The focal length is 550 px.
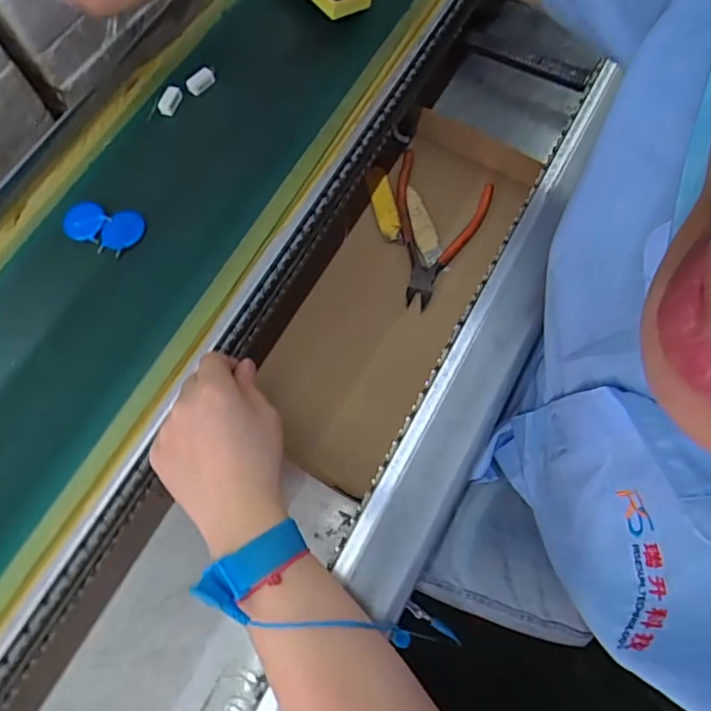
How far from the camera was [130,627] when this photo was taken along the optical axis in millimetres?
428

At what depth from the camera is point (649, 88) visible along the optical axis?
0.833ft

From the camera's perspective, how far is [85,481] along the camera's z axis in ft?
1.152

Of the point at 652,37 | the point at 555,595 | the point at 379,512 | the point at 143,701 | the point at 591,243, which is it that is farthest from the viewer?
the point at 555,595

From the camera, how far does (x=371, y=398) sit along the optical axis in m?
0.488

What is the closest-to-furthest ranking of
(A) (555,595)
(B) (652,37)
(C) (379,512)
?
(B) (652,37), (C) (379,512), (A) (555,595)

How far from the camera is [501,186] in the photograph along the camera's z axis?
0.562 m

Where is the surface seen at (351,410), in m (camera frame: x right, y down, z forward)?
(-0.004, 0.048, 0.483)

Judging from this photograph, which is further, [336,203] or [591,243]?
[336,203]

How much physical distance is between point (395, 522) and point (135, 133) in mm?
376

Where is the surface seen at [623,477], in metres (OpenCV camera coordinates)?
(0.140, 0.064, 0.286)

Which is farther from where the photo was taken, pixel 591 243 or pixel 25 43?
pixel 25 43

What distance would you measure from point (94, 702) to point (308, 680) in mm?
249

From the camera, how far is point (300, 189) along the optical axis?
0.424m

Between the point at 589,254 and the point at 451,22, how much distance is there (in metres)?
0.329

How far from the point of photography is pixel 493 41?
605mm

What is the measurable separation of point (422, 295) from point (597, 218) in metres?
0.223

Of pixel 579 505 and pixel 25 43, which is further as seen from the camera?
pixel 25 43

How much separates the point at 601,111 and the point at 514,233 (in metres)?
0.127

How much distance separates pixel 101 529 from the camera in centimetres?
35.7

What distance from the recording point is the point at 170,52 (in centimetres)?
49.2

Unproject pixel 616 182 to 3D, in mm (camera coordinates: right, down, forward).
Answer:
(137, -91, 289)

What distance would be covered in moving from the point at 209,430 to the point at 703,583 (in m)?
0.254
